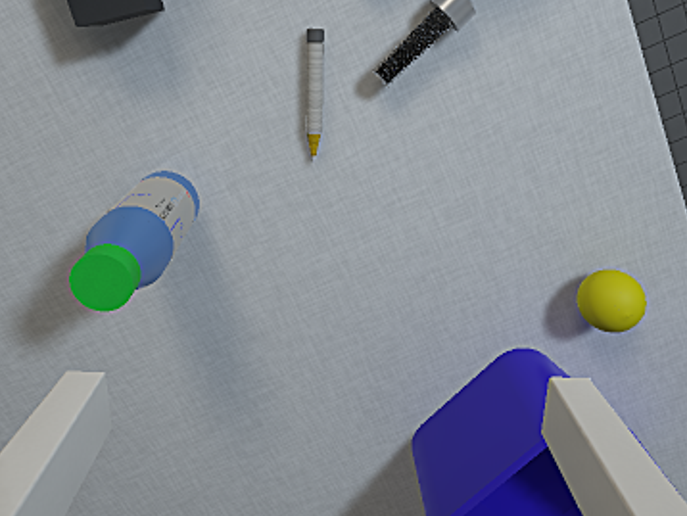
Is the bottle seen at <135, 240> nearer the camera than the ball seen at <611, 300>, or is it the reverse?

The bottle is nearer.

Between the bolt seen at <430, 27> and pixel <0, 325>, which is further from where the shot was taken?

My answer is pixel <0, 325>.

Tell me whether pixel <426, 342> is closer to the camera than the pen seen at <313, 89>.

No.

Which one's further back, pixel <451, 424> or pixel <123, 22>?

Pixel <451, 424>, by depth.

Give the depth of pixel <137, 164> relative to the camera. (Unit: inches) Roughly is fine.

Close to 15 inches.

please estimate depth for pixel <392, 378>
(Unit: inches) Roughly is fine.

Somewhere near 18 inches.

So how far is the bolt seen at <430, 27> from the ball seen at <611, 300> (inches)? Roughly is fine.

Straight line: 8 inches.

